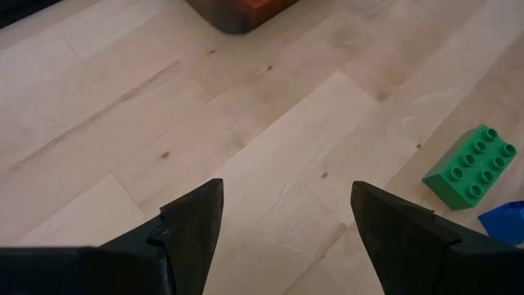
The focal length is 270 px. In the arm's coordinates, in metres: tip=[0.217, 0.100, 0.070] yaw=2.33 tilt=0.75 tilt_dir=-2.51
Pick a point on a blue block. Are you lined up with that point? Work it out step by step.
Blue block: at (503, 220)
Going straight down, the gripper lands at: (265, 223)
Gap right in the image ≈ 0.168 m
Gap up in the image ≈ 0.001 m
Image right, in the arm's axes = (cos(yaw), sin(yaw)) = (cos(2.33), sin(2.33)) = (-0.688, 0.725)
Image up, in the arm's axes = (-sin(yaw), cos(yaw)) = (-0.725, -0.688)
Move = gap right * image right + gap up * image up = 0.168 * (-0.688, 0.725) + 0.001 * (-0.725, -0.688) = (-0.116, 0.121) m
Target = tip + move = (0.217, 0.100) + (-0.116, 0.121) = (0.101, 0.221) m
Distance to move = sqrt((-0.116)^2 + 0.121^2) = 0.168 m
Lined up (within 0.02 m)? 0.168 >= 0.02, so no
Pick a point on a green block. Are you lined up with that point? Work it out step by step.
Green block: at (467, 171)
Going straight down, the gripper lands at: (265, 223)
Gap right in the image ≈ 0.148 m
Gap up in the image ≈ 0.035 m
Image right, in the arm's axes = (cos(yaw), sin(yaw)) = (cos(2.33), sin(2.33)) = (-0.688, 0.725)
Image up, in the arm's axes = (-sin(yaw), cos(yaw)) = (-0.725, -0.688)
Move = gap right * image right + gap up * image up = 0.148 * (-0.688, 0.725) + 0.035 * (-0.725, -0.688) = (-0.127, 0.083) m
Target = tip + move = (0.217, 0.100) + (-0.127, 0.083) = (0.090, 0.183) m
Distance to move = sqrt((-0.127)^2 + 0.083^2) = 0.152 m
Lined up (within 0.02 m)? 0.152 >= 0.02, so no
